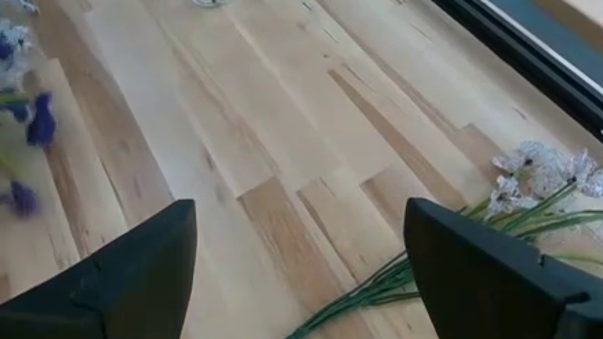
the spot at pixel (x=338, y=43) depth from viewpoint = 44 centimeters
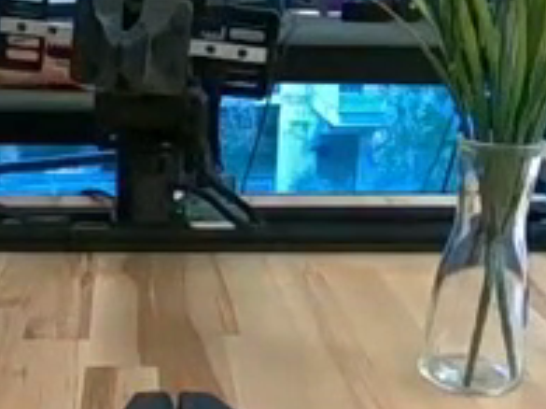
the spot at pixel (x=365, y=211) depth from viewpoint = 86 centimeters
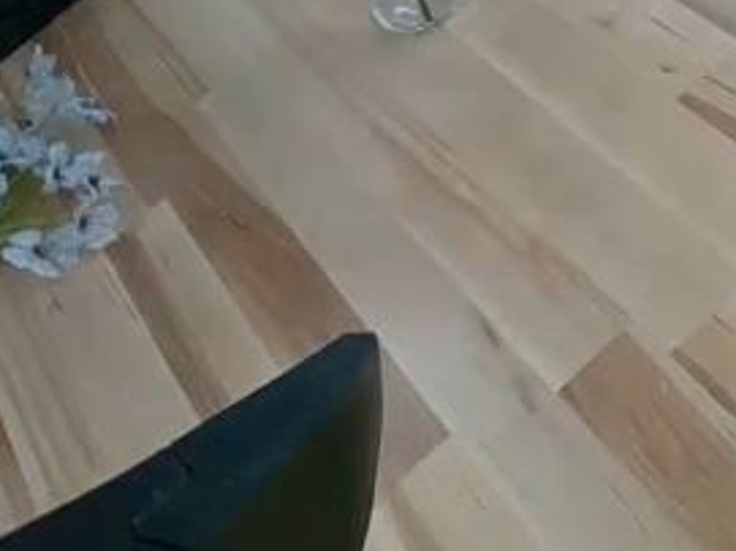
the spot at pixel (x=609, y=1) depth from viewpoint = 44 centimeters
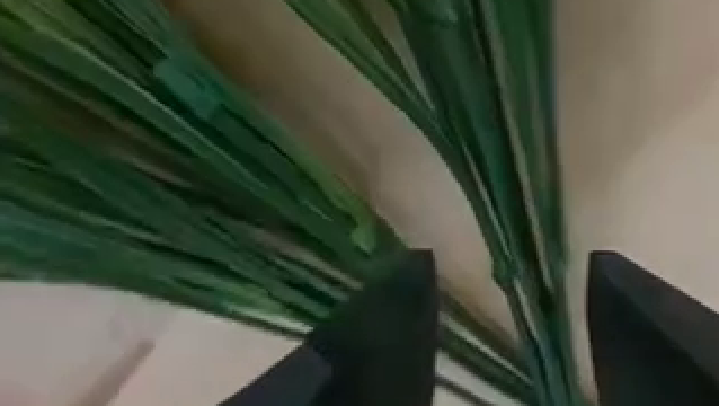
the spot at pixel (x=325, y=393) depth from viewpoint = 7 centimeters
